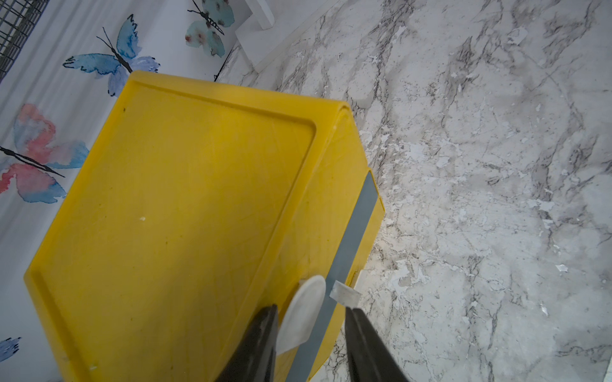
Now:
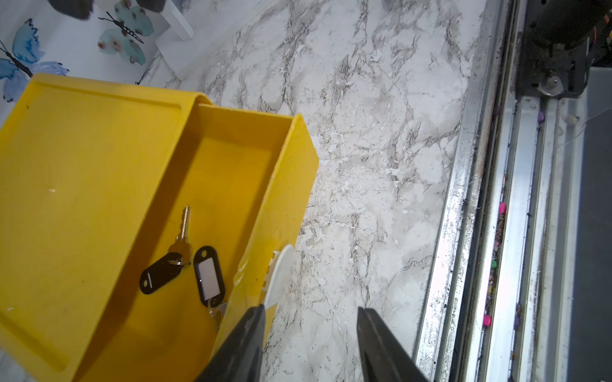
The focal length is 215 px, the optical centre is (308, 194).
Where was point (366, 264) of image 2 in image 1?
[490, 331]
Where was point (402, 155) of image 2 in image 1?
[560, 183]
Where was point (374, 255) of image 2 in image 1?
[504, 321]
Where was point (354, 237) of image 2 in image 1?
[471, 289]
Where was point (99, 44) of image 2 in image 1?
[186, 37]
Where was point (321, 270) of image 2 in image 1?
[419, 322]
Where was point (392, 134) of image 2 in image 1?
[542, 150]
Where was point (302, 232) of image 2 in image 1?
[394, 267]
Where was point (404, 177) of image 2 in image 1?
[562, 215]
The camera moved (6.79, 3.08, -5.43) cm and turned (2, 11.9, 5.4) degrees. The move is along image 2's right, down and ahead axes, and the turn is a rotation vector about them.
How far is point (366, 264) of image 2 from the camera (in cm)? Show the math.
Match in image 1: (490, 331)
Lens distortion: small, but non-square pixels can throw off triangulation
Depth by eye ≈ 30.3 cm
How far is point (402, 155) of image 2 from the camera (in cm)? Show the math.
Match in image 1: (560, 183)
Lens distortion: small
With the camera's turn undone = (560, 183) rotated by (-2, -11.9, -5.4) degrees = (472, 174)
Disparity in x = 472 - 402 = 70 px
Pixels from centre = 472 - 308 = 164 px
Depth = (focal length * move right - pixels from centre * move ahead) / disparity = (215 * 6.79 - 164 * (-5.43)) / 70 = (1459.85 - (-890.52)) / 70 = 2350.37 / 70 = 33.6 cm
